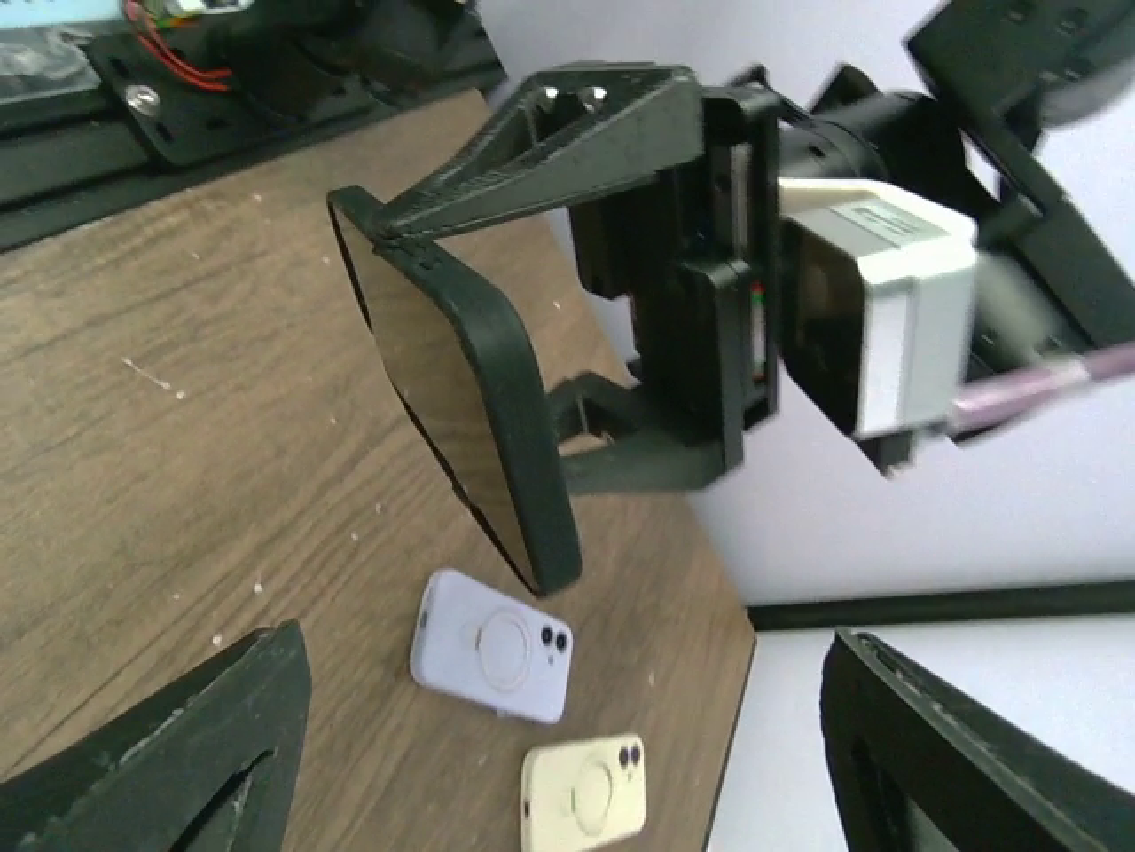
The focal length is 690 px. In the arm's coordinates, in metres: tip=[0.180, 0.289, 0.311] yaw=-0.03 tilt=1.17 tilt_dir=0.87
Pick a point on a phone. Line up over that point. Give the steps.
Phone: pixel (486, 648)
Where the gripper would land: left of the image
Error right in the image ≈ 0.296 m
Error up in the image ≈ 0.026 m
Image right, in the arm's axes = (cos(yaw), sin(yaw)) = (cos(-0.03), sin(-0.03)) = (1.000, -0.030)
Image up, in the arm's axes = (-sin(yaw), cos(yaw)) = (0.030, 1.000)
Move = error right × image right + error up × image up = 0.296 × (1.000, -0.030) + 0.026 × (0.030, 1.000) = (0.297, 0.017) m
Goal = tip + move = (0.180, 0.289) + (0.297, 0.017) = (0.477, 0.306) m
Distance to move = √(0.297² + 0.017²) = 0.297 m
Lined up to begin with (within 0.02 m)? 0.297 ≥ 0.02, so no
